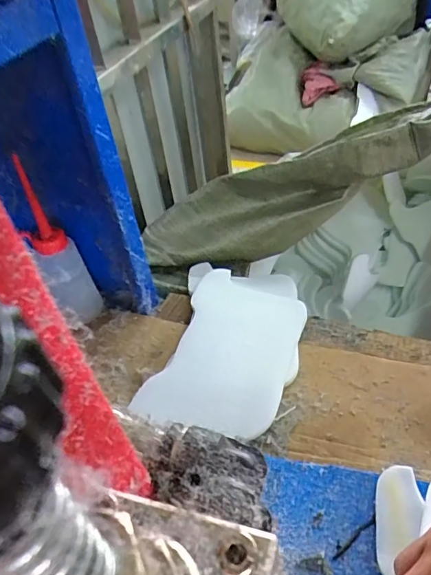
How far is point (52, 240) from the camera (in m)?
0.47
